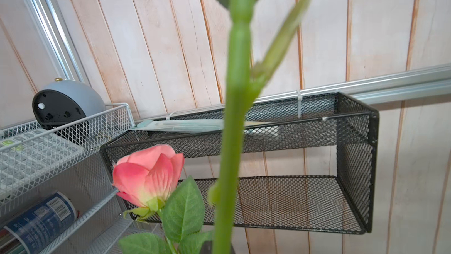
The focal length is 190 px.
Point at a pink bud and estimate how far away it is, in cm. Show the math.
Pixel: (147, 170)
Edge pixels: (142, 150), (157, 196)
Size in pixels = √((157 − 142)² + (196 − 150)²) = 48 px
True size ≈ 4.2 cm
Distance = focal length × true size ÷ size in pixels = 190 × 4.2 ÷ 48 = 16.6 cm
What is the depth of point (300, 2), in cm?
26.3
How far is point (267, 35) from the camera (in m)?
0.294
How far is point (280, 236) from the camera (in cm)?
43.2
